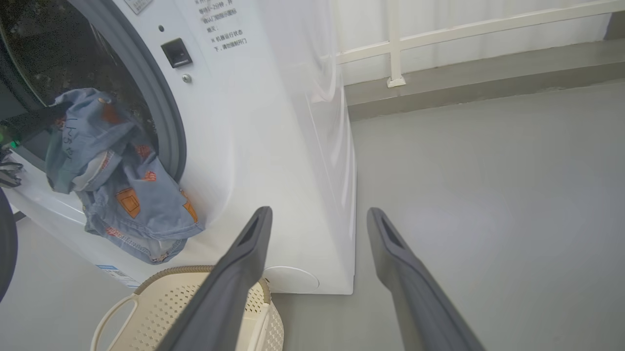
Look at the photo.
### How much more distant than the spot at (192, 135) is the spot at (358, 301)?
19.0 cm.

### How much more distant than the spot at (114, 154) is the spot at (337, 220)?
9.4 cm.

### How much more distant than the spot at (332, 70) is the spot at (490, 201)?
8.1 cm.

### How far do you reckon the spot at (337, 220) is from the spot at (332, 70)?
30.6 cm.

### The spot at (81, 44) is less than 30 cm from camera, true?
No.

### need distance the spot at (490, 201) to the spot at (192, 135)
63.2 cm.

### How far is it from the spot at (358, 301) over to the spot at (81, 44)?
82.9 cm.

